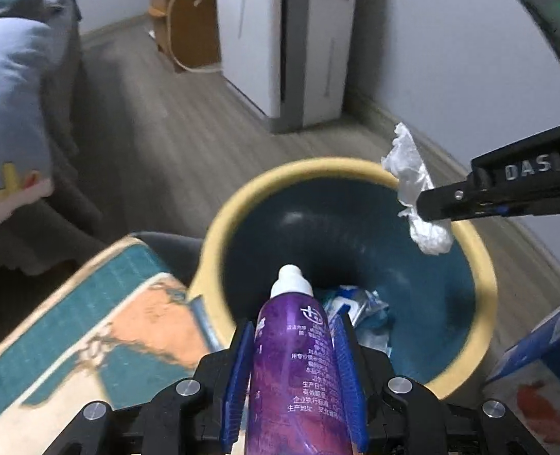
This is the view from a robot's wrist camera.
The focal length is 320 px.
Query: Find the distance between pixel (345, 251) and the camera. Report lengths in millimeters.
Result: approx. 413mm
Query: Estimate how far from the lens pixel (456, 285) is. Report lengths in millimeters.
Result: approx. 277mm
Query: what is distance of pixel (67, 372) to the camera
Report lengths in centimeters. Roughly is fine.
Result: approx. 21cm
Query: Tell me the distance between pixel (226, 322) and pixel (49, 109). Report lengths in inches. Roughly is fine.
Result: approx. 23in
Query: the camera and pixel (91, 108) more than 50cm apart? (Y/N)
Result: Y
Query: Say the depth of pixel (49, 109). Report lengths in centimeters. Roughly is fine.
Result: approx. 48cm
